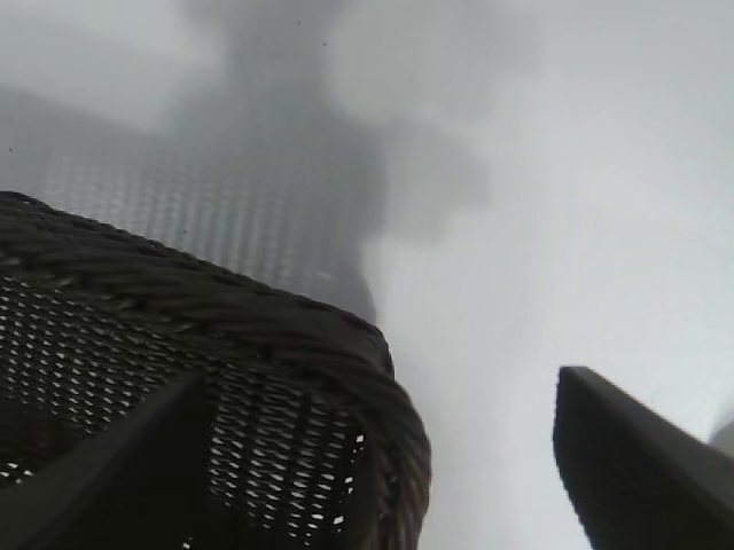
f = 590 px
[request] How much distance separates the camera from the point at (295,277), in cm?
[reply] 33.5 cm
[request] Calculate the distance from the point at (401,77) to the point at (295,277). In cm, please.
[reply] 12.7 cm
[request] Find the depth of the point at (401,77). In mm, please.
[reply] 327 mm
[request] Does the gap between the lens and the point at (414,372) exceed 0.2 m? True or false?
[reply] true
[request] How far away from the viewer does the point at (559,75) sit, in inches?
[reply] 12.2 in
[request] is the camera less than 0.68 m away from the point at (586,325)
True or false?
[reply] true
